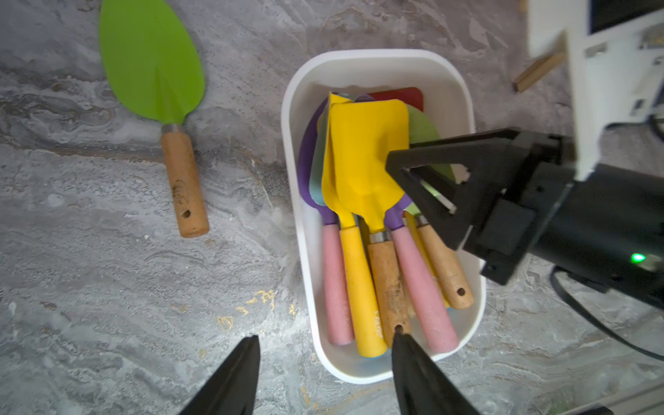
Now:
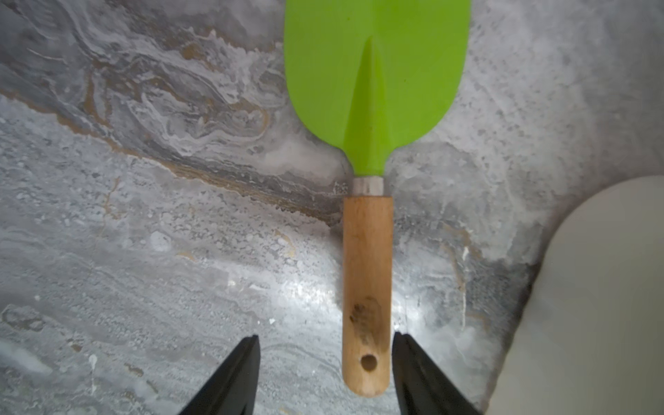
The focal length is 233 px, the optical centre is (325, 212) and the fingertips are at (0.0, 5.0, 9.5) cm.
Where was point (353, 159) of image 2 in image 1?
[162, 121]
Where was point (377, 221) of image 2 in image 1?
[174, 142]
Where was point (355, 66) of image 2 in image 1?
[149, 77]
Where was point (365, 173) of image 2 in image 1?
[166, 123]
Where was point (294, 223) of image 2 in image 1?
[143, 168]
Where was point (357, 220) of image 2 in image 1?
[164, 145]
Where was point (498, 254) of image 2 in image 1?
[272, 159]
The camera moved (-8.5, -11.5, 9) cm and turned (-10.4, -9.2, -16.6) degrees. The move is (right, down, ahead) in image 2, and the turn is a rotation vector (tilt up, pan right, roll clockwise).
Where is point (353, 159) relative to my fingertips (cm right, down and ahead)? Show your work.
In image 1: (162, 121)
Lens distortion: small
Corrected for the turn = (162, 121) rotated by (10.4, 9.2, 16.6) degrees = (236, 39)
Disparity in y = 39 − 159 = -120 px
Pixels from centre = 39 − 212 = -173 px
Depth = (focal length × move down − pixels from centre × move ahead) / disparity = (233 × (-11.5) − (-173) × 9) / (-120) = (-2679.5 − (-1557)) / (-120) = -1122.5 / (-120) = 9.4 cm
Right of the camera = (x − centre x) × depth / focal length = (353 − 325) × 9.4 / 233 = 1.1 cm
Down from the camera = (y − centre y) × depth / focal length = (159 − 212) × 9.4 / 233 = -2.1 cm
From the fingertips = (right, down, depth) − fingertips = (1.1, -2.1, 9.4) − (0.0, 5.0, 9.5) = (1.1, -7.1, -0.1) cm
If I closed now, would that point be between the fingertips? no
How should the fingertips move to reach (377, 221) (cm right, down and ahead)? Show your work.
In image 1: (174, 142)
Lens distortion: small
Corrected for the turn = (174, 142) rotated by (10.4, 9.2, 16.6) degrees = (243, 65)
Disparity in y = 65 − 221 = -156 px
Pixels from centre = 65 − 212 = -147 px
Depth = (focal length × move down − pixels from centre × move ahead) / disparity = (233 × (-11.5) − (-147) × 9) / (-156) = (-2679.5 − (-1323)) / (-156) = -1356.5 / (-156) = 8.7 cm
Right of the camera = (x − centre x) × depth / focal length = (377 − 325) × 8.7 / 233 = 1.9 cm
Down from the camera = (y − centre y) × depth / focal length = (221 − 212) × 8.7 / 233 = 0.3 cm
From the fingertips = (right, down, depth) − fingertips = (1.9, 0.3, 8.7) − (0.0, 5.0, 9.5) = (1.9, -4.7, -0.8) cm
If I closed now, would that point be between the fingertips? no
